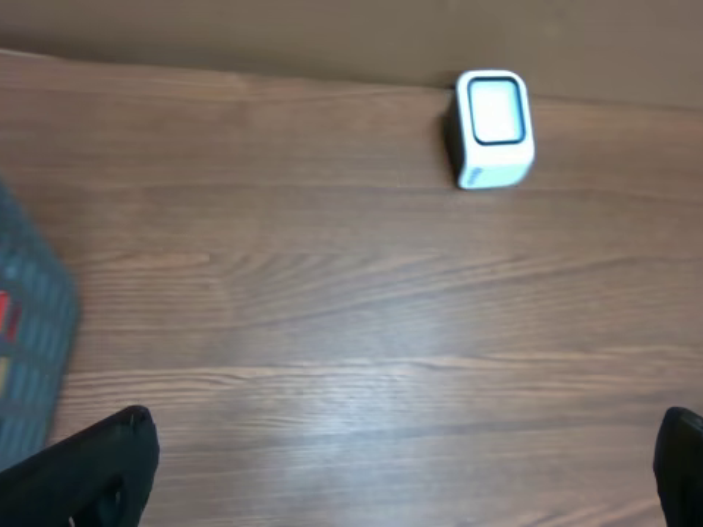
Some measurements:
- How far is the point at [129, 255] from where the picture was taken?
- About 52.4 cm.
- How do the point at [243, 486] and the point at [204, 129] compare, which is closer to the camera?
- The point at [243, 486].
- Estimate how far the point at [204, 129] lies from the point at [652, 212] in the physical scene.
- About 60.3 cm.
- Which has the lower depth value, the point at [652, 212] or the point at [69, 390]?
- The point at [69, 390].
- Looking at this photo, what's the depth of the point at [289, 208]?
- About 56.5 cm.
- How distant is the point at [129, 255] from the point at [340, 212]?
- About 23.1 cm.
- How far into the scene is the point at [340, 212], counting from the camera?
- About 57.0 cm.
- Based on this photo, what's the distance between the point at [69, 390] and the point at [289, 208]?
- About 28.1 cm.
